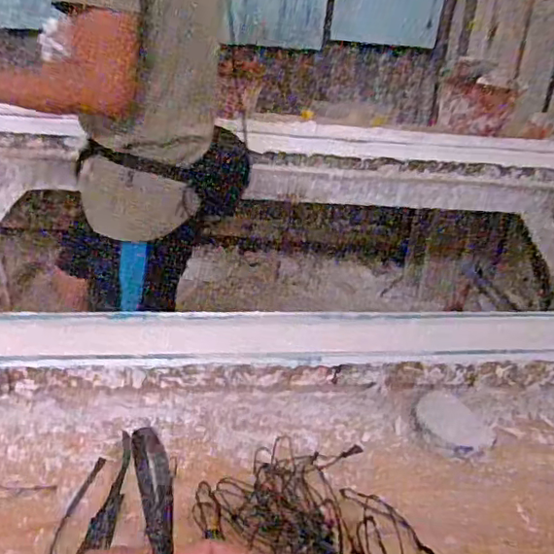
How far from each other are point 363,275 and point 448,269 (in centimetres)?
38.5

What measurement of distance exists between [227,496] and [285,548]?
0.077 m

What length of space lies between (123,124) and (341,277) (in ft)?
5.912

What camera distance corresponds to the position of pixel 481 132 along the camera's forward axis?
1.859m

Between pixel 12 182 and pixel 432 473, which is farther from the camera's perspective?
pixel 12 182

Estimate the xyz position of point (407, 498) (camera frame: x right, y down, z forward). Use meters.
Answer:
(0.135, 0.228, 0.585)

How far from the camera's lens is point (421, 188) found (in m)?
1.599

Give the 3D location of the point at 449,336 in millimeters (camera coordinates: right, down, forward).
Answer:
(222, 78, 749)

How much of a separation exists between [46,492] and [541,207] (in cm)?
161.5

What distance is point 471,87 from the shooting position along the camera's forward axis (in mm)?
1847

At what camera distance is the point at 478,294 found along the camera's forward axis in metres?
2.398

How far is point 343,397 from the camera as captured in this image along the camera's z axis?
0.704 meters

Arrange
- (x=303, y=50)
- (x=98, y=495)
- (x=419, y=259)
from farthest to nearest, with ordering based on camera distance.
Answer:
(x=419, y=259)
(x=303, y=50)
(x=98, y=495)

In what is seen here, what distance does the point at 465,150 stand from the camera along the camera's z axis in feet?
5.430

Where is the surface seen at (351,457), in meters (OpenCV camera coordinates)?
(0.081, 0.197, 0.618)

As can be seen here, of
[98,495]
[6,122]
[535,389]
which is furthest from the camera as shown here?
[6,122]

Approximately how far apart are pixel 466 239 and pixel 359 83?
781 millimetres

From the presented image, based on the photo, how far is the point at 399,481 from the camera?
1.979 feet

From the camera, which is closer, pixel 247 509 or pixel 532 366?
pixel 247 509

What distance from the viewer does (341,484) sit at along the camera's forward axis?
22.87 inches

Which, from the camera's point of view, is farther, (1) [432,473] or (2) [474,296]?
(2) [474,296]

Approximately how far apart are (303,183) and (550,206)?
0.746m

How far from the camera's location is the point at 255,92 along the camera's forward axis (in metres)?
1.888
